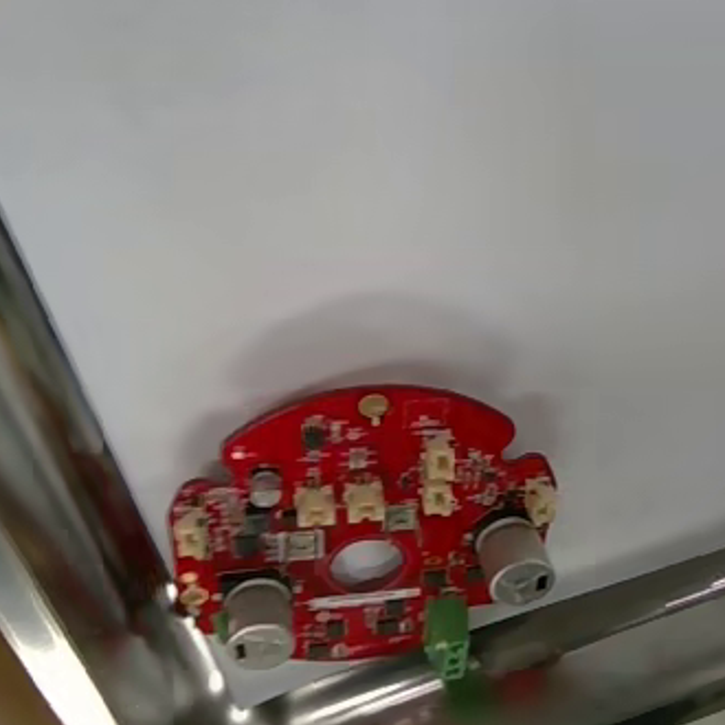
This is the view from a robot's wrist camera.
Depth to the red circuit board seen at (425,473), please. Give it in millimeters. 194 millimeters or so.
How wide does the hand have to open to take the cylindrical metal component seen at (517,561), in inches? About 0.6 inches across.
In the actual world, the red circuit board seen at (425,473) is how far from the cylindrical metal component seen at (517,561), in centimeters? That's roughly 3.1 centimeters.
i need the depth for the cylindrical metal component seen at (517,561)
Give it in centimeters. That's 20.0 centimeters.
